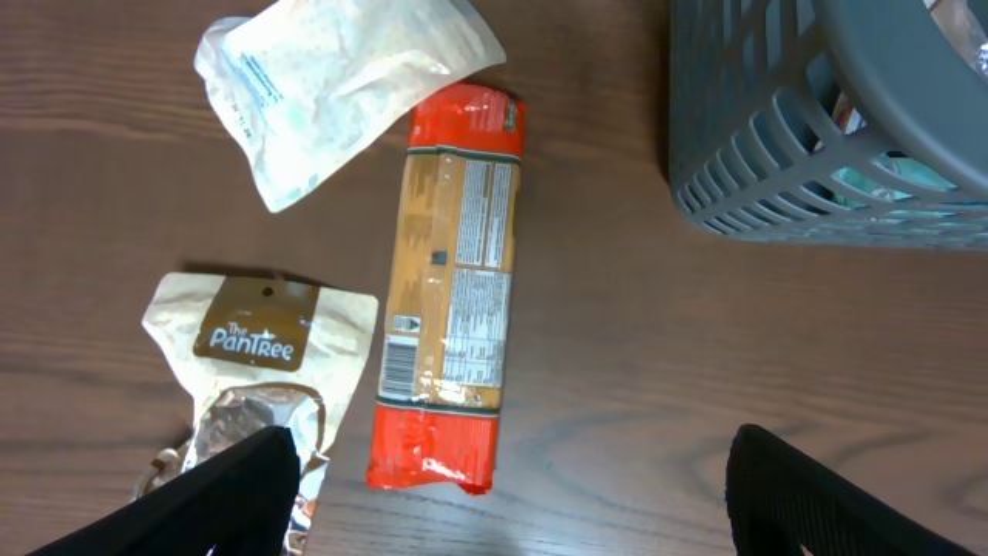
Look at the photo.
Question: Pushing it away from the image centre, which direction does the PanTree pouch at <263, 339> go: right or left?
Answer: left

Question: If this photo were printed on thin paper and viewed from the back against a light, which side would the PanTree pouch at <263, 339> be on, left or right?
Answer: right

